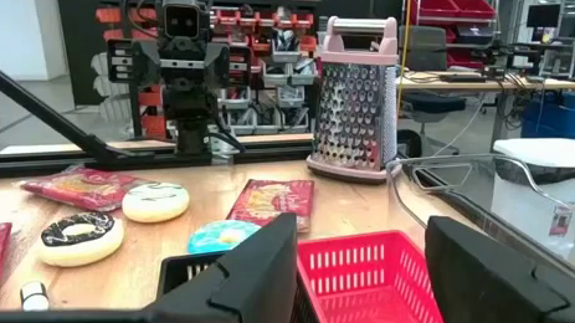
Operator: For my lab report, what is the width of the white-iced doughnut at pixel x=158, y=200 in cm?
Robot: Close to 8.1 cm.
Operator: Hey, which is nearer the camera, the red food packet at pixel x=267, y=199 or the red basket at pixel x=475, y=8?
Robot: Looks like the red food packet.
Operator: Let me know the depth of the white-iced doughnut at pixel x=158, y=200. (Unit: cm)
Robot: It's about 51.5 cm away.
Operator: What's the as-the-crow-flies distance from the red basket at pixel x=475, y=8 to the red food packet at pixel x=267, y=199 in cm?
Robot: I get 478.5 cm.
